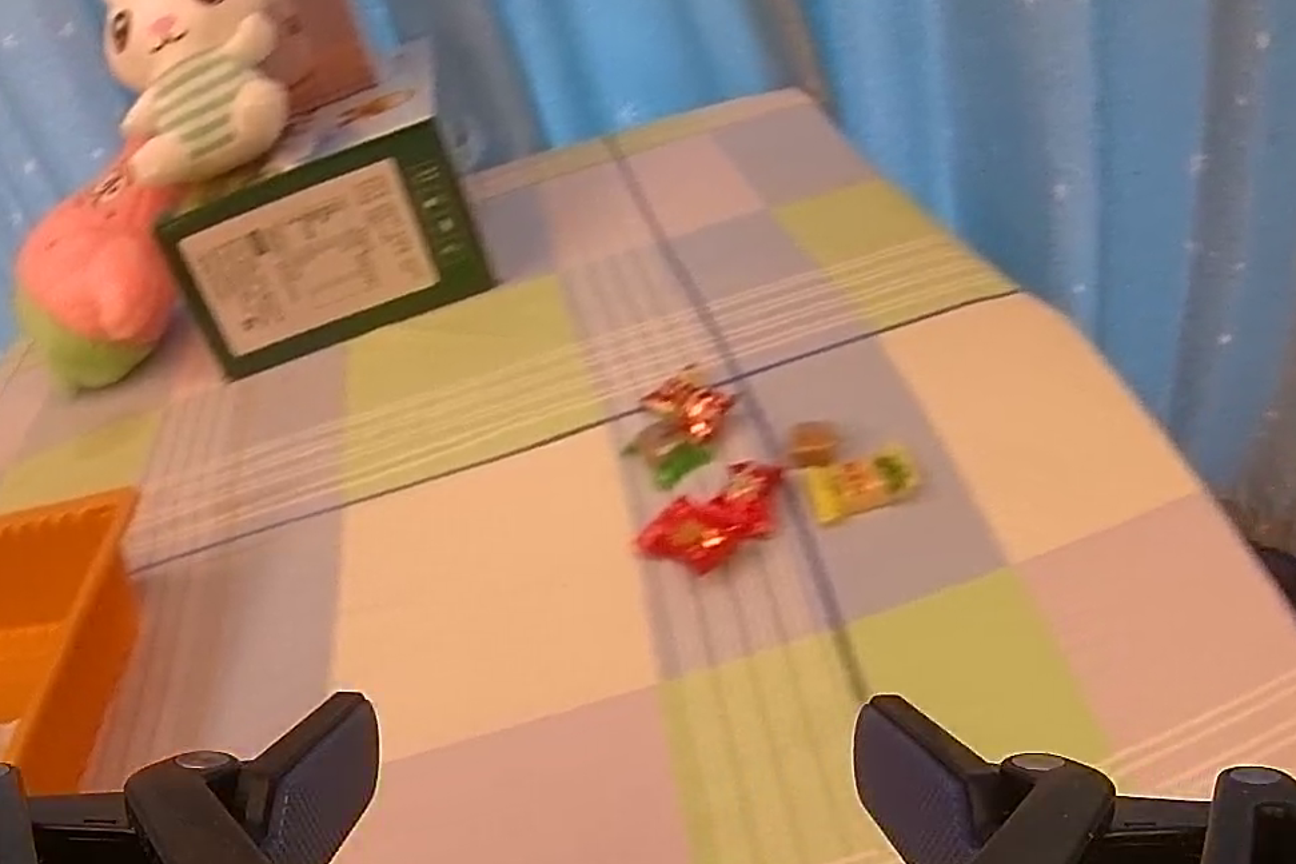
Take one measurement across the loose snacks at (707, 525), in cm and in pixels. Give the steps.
True size ~ 6.6 cm
Edges: (657, 559), (781, 476)
Size in pixels = sqrt((781 - 657)**2 + (559 - 476)**2) = 149 px
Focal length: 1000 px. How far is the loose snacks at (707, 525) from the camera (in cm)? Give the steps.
Depth = focal length * true size / size in pixels = 1000 * 6.6 / 149 = 44.3 cm
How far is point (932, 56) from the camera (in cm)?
85.8
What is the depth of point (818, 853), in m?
0.31
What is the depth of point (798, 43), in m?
0.78
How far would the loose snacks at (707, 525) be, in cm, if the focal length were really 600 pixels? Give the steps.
Depth = focal length * true size / size in pixels = 600 * 6.6 / 149 = 26.6 cm
